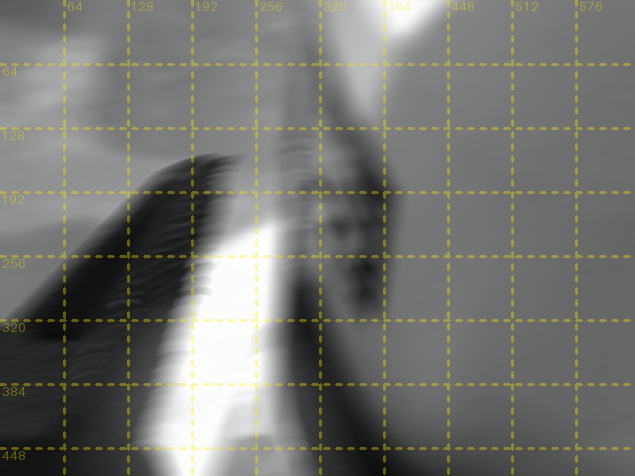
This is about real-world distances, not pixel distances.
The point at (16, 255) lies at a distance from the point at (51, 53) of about 0.119 meters.
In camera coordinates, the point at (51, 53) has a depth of 0.327 meters.
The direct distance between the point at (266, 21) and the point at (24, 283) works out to 0.194 meters.
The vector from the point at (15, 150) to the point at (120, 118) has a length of 0.050 meters.
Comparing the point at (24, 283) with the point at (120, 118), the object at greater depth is the point at (120, 118).
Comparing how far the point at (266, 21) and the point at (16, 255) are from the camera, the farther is the point at (266, 21).
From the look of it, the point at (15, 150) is 0.299 meters from the camera.
